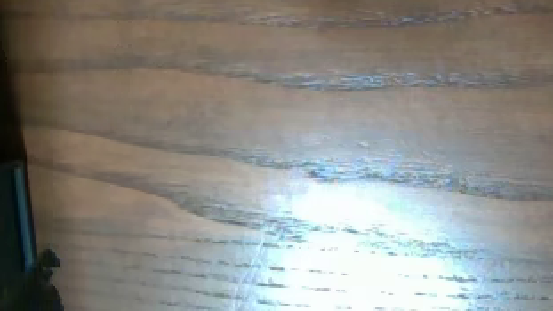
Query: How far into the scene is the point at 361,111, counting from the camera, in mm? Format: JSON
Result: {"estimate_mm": 156}
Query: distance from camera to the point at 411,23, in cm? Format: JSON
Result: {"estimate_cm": 14.5}
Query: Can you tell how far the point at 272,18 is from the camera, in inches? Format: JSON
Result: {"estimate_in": 6.2}
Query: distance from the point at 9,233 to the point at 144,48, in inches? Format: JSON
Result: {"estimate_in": 3.2}
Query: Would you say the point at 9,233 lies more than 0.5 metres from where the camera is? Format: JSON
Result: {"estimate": false}
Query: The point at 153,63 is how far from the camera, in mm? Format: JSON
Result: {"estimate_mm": 175}
